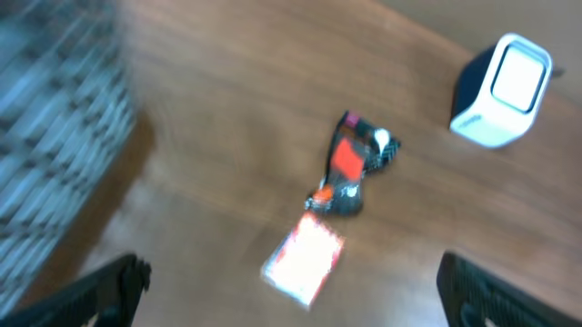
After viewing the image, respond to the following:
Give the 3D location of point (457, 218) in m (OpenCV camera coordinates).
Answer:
(0.219, 0.071, 0.386)

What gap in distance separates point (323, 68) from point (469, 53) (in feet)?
0.91

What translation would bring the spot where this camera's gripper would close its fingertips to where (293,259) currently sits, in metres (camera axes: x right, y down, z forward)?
(0.003, 0.057, 0.186)

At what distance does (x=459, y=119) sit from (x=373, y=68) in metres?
0.14

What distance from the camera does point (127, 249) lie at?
270 millimetres

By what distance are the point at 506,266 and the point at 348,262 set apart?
0.761 feet

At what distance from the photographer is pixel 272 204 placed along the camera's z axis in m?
0.32

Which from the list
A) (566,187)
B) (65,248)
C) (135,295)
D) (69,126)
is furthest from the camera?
(566,187)

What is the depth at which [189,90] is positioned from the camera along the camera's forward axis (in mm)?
331

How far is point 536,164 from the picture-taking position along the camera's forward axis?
0.46 m

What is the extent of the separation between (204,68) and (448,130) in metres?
0.35

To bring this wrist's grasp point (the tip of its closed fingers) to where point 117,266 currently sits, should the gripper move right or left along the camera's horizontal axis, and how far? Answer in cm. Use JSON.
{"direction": "left", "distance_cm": 4.8}

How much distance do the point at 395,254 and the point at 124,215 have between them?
0.964ft

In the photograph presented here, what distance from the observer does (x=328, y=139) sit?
1.194ft

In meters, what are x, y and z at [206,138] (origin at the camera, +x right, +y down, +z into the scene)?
(-0.092, -0.028, 0.321)

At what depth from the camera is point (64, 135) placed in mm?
158

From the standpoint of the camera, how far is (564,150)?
48.7cm

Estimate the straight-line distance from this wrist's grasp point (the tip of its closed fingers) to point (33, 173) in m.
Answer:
0.14

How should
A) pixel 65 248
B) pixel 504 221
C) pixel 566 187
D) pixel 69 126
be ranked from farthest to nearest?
pixel 566 187 > pixel 504 221 > pixel 65 248 > pixel 69 126

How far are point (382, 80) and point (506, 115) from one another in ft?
0.55

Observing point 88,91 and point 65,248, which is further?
point 65,248

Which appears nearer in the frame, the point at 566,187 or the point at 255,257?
the point at 255,257

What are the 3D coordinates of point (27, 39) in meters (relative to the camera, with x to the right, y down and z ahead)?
(-0.096, -0.046, 0.106)

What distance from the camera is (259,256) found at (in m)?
0.30

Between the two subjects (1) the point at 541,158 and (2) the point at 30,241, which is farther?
(1) the point at 541,158

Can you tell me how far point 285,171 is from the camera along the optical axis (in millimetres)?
336

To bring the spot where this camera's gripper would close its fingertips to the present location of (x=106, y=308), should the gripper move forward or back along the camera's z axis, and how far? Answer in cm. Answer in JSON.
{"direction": "back", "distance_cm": 1.7}
